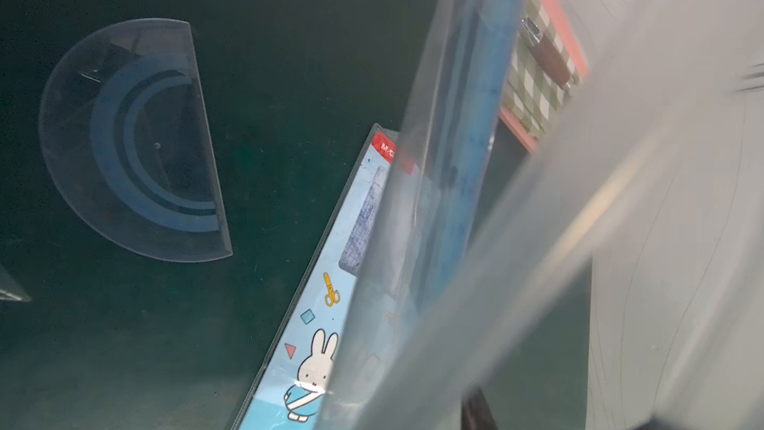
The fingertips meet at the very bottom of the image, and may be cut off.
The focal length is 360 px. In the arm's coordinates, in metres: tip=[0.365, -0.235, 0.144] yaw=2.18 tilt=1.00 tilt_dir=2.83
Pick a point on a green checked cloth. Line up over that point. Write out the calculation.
Green checked cloth: pixel (535, 99)
Where the gripper would land: (229, 329)
Gap right in the picture ≈ 0.340 m
Gap up in the picture ≈ 0.198 m
Picture right, in the arm's axes = (cos(yaw), sin(yaw)) = (cos(2.18), sin(2.18)) = (-0.572, 0.820)
Picture up, in the arm's axes = (-sin(yaw), cos(yaw)) = (-0.820, -0.572)
Move = gap right * picture right + gap up * picture up = 0.340 * (-0.572, 0.820) + 0.198 * (-0.820, -0.572) = (-0.357, 0.166) m
Target = tip + move = (0.365, -0.235) + (-0.357, 0.166) = (0.008, -0.069) m
Length of the move = sqrt((-0.357)^2 + 0.166^2) = 0.394 m
Lined up before moving (within 0.02 m)? 0.394 >= 0.02, so no
